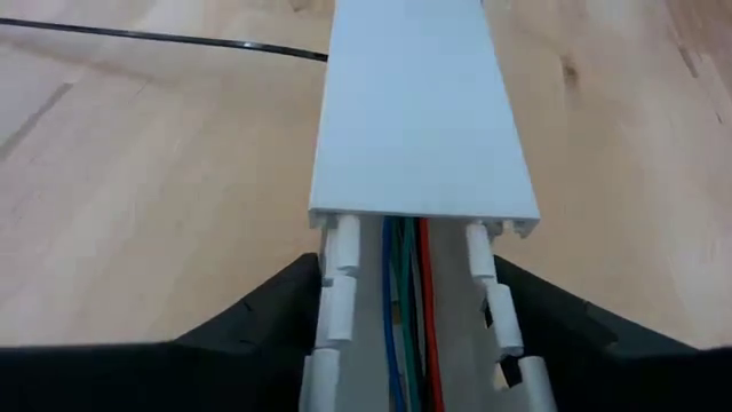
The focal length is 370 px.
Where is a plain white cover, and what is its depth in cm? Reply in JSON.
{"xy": [420, 156], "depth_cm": 9.7}
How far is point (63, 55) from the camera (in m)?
0.179
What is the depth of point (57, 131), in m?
0.154
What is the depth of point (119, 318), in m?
0.118
